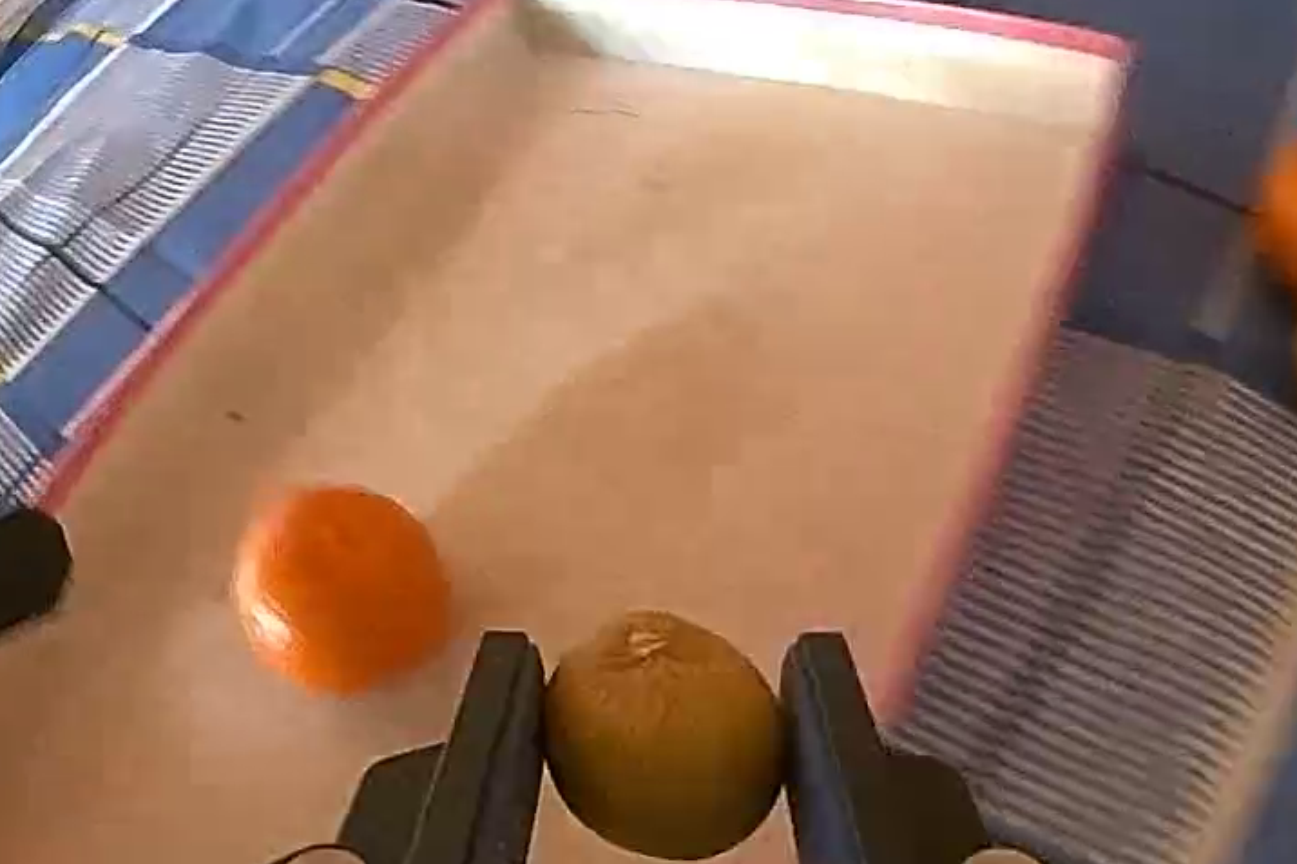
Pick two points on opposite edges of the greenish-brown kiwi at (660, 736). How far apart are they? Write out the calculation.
True span ≈ 2.3 cm
Endpoints: (546, 736), (787, 736)
Span in the image = 787 − 546 = 241 px
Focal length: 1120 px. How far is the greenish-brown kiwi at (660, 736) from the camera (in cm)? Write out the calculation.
Depth = focal length × true span ÷ span in the image = 1120 × 2.3 ÷ 241 = 10.7 cm
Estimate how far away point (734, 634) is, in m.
0.198
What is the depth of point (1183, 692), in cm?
16.8
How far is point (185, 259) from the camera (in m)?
0.329
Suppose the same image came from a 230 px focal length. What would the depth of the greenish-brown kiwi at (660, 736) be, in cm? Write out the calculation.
Depth = focal length × true span ÷ span in the image = 230 × 2.3 ÷ 241 = 2.2 cm
